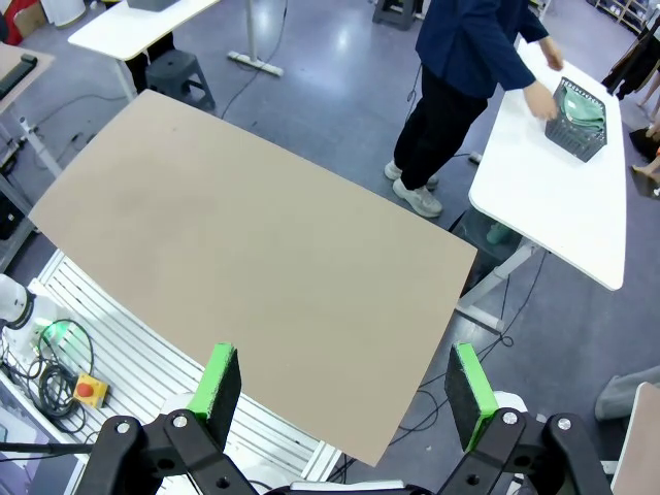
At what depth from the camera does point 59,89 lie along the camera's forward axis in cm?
235.2

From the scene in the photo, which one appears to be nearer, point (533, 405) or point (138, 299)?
point (138, 299)

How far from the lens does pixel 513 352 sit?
1720 millimetres

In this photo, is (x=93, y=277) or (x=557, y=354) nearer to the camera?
(x=93, y=277)

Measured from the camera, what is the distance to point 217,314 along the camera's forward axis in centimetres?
81.8

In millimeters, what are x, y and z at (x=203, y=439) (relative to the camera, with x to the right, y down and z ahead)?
(-34, 49, 88)

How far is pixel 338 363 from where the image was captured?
0.79m

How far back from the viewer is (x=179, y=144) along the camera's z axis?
1.01 meters

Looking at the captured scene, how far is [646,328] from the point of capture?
5.917ft

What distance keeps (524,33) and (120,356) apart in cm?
169.1

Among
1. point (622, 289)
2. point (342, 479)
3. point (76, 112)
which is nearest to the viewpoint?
point (342, 479)

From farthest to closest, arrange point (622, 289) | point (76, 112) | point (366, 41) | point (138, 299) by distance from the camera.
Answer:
point (366, 41), point (76, 112), point (622, 289), point (138, 299)

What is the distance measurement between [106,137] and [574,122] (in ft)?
5.25

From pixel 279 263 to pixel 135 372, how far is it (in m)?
0.49

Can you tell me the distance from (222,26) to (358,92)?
1455 mm

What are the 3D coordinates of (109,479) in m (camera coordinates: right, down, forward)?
(-0.055, 0.055, 0.069)

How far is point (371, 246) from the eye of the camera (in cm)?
91.6

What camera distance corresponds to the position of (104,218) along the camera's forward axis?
0.90m

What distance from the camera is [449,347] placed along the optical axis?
172.0 centimetres

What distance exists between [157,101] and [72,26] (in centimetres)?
346.5

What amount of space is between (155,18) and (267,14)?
1827mm

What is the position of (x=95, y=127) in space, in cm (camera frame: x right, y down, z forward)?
(-168.7, -91.5, 218.1)

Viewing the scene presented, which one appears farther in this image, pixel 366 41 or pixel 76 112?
pixel 366 41
